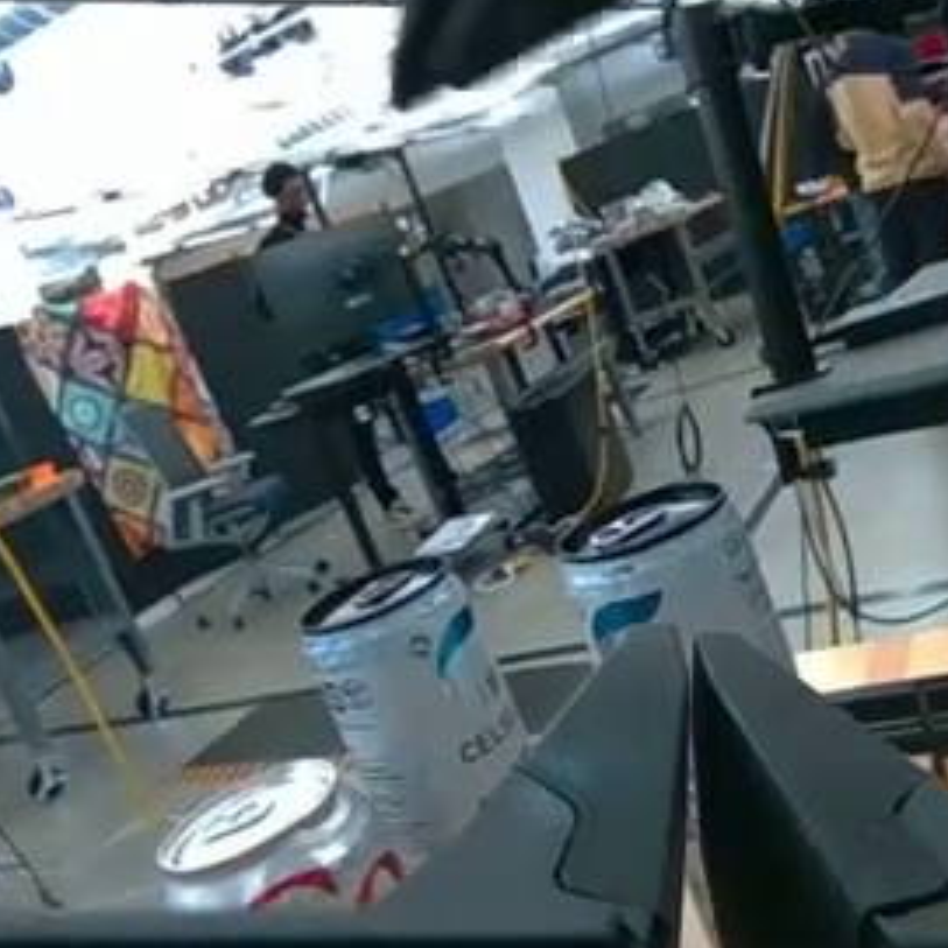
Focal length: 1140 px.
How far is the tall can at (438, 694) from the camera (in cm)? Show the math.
Real size ≈ 5.4 cm
Endpoints: (344, 736), (498, 669)
Size in pixels = sqrt((498 - 344)^2 + (736 - 669)^2) = 168 px
Distance = focal length * real size / size in pixels = 1140 * 5.4 / 168 = 36.6 cm
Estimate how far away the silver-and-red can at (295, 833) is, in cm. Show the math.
Real size ≈ 6.3 cm
Endpoints: (164, 839), (385, 830)
Size in pixels = sqrt((385 - 164)^2 + (839 - 830)^2) = 221 px
Distance = focal length * real size / size in pixels = 1140 * 6.3 / 221 = 32.5 cm
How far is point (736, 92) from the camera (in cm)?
113.9
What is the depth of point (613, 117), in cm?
548.6
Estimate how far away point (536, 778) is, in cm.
7.3
